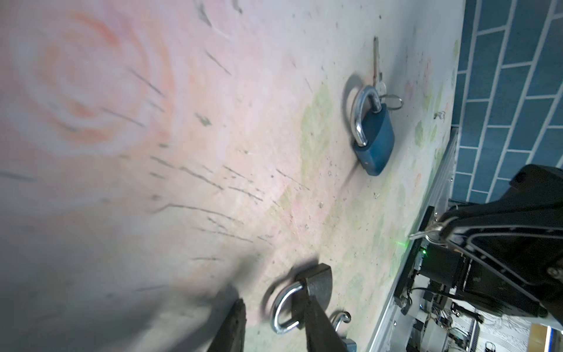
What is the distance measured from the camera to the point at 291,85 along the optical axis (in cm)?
9.0

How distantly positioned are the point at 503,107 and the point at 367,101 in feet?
1.64

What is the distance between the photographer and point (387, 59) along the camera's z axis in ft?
0.49

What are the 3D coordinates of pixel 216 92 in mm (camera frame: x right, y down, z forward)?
(-20, -32, 68)

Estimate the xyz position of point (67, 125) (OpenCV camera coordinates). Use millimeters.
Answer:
(-48, -15, 46)

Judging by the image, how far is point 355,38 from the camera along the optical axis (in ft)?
0.38

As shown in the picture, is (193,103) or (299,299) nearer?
(193,103)

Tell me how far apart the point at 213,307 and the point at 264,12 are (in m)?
0.11

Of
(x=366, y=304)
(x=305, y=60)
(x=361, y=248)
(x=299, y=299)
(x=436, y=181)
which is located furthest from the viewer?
(x=436, y=181)

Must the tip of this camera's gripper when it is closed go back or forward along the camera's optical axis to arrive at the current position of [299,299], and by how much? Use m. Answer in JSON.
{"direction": "forward", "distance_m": 0.027}

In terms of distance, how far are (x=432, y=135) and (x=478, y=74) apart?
22.5cm

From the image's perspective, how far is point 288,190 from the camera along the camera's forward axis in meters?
0.10

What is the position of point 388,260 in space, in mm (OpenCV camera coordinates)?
(164, 91, 282)

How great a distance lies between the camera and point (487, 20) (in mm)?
340

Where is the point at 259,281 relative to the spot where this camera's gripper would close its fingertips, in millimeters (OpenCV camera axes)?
(-7, -8, 8)

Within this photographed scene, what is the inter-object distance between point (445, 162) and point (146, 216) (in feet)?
2.00

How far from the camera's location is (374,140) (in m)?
0.14

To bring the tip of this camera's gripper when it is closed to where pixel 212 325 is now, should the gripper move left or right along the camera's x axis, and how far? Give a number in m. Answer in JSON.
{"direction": "left", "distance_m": 0.026}

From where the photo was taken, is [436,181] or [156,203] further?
[436,181]

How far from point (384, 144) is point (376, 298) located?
0.23 metres

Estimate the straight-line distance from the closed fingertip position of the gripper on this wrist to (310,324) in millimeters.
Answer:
22

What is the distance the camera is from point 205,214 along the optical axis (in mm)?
75

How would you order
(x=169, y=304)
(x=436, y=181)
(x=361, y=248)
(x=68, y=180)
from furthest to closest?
1. (x=436, y=181)
2. (x=361, y=248)
3. (x=169, y=304)
4. (x=68, y=180)

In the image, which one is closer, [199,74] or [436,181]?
[199,74]

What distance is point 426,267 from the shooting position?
0.37 meters

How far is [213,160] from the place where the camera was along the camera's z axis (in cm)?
7.2

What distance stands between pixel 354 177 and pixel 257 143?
0.10 m
